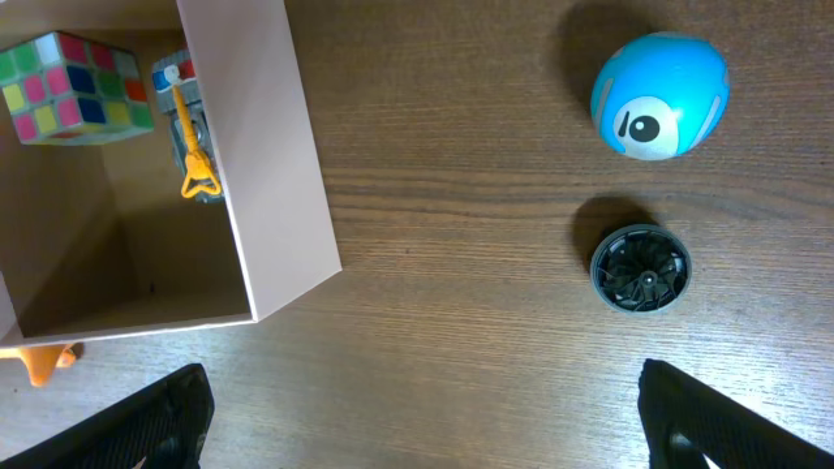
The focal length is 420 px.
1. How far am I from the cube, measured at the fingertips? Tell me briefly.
Around 29.8 cm to the cube.
